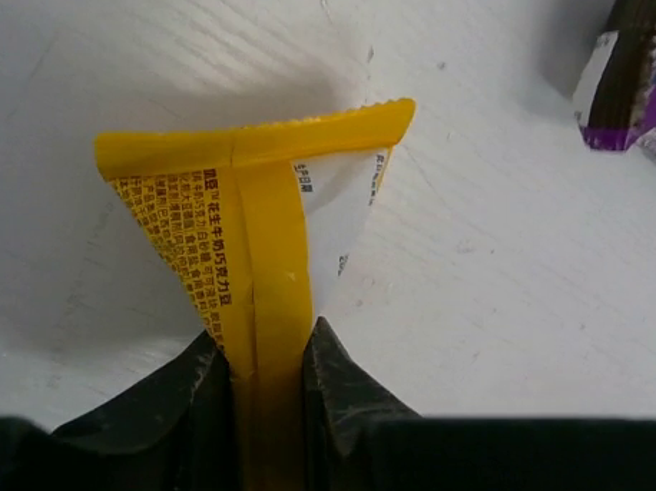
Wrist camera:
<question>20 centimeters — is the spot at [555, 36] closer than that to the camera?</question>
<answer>yes</answer>
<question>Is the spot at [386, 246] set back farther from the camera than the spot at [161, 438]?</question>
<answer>yes</answer>
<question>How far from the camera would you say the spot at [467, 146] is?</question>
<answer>15.8 centimeters</answer>
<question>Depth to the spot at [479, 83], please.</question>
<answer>15.2 centimeters</answer>
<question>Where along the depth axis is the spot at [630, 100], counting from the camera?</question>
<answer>13.6 centimeters</answer>
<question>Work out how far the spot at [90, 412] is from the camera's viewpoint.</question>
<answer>8.1 centimeters</answer>
